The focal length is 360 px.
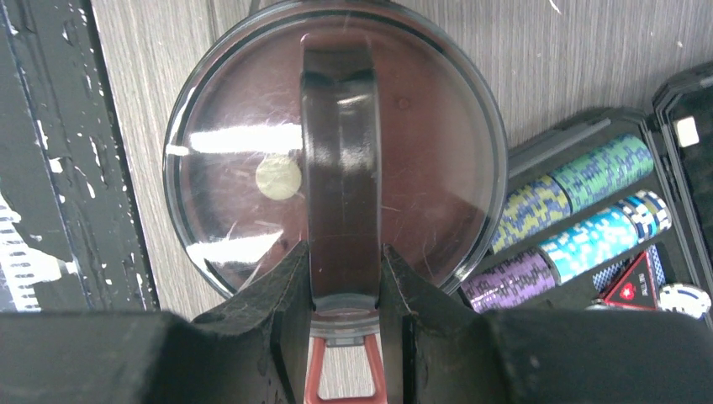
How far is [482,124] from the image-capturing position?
0.483 feet

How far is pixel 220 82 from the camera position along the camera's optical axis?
0.141 metres

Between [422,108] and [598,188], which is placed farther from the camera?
[598,188]

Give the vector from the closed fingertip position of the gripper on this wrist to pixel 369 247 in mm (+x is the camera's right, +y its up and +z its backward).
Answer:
(9, 5, 29)

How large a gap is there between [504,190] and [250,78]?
114mm

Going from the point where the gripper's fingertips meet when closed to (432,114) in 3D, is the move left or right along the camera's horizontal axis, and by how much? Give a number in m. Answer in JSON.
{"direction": "right", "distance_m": 0.035}

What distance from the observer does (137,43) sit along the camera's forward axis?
294 mm

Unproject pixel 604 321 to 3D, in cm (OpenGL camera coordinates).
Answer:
(2.4, -1.1, -3.4)

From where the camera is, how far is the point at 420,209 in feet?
0.504

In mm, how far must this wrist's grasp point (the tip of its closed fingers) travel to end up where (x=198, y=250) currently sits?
62

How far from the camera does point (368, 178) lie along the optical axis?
114 mm

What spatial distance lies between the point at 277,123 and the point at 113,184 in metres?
0.252

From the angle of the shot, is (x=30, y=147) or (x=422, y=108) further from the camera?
(x=30, y=147)

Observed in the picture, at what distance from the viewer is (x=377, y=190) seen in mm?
116

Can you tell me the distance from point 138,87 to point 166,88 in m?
0.023

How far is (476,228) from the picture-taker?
0.515 feet

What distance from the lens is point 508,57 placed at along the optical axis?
31.1cm

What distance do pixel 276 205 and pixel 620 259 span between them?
0.998ft

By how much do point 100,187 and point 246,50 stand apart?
10.38 inches

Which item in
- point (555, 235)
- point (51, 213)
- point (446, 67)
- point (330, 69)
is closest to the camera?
point (330, 69)

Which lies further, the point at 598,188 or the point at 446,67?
the point at 598,188

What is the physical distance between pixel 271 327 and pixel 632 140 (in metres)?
0.316

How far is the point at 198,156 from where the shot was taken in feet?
0.482

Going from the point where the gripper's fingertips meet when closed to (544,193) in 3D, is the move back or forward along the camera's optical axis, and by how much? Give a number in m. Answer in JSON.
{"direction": "forward", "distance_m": 0.128}

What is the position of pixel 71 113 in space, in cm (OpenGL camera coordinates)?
(-23.7, 7.9, -30.4)

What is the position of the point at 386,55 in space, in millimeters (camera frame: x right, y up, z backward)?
(13, 58, -139)

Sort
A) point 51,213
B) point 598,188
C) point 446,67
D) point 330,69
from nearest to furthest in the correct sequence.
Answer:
point 330,69
point 446,67
point 598,188
point 51,213
